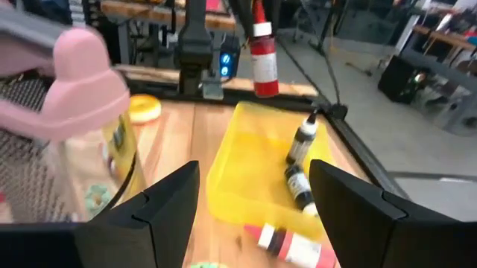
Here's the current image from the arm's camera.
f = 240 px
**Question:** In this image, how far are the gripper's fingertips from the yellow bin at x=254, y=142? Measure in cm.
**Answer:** 41.4 centimetres

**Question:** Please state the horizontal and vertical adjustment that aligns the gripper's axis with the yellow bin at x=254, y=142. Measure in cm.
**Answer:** 2.6 centimetres right and 15.0 centimetres down

